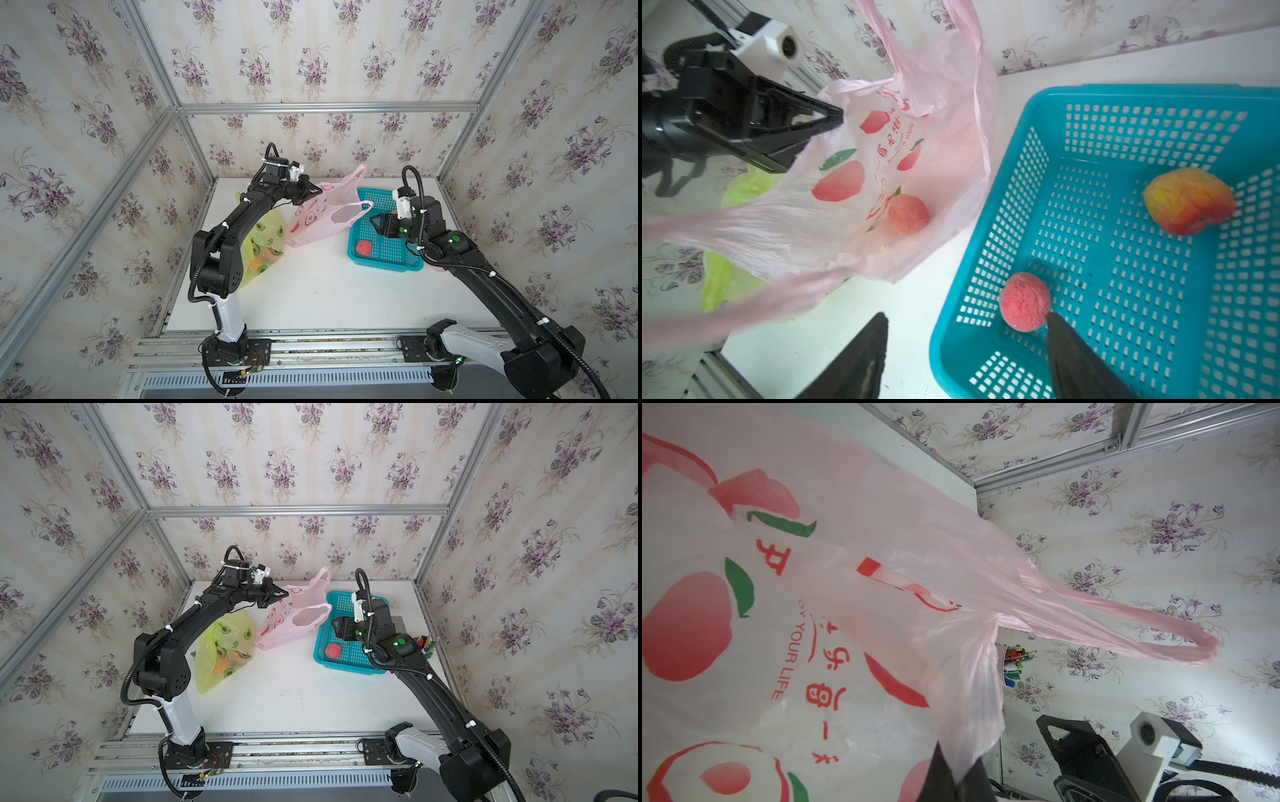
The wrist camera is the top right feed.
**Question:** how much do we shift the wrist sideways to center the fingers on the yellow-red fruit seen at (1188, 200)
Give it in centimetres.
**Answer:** 22.9 cm right

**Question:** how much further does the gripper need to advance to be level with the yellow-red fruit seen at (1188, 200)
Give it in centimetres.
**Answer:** 14.3 cm

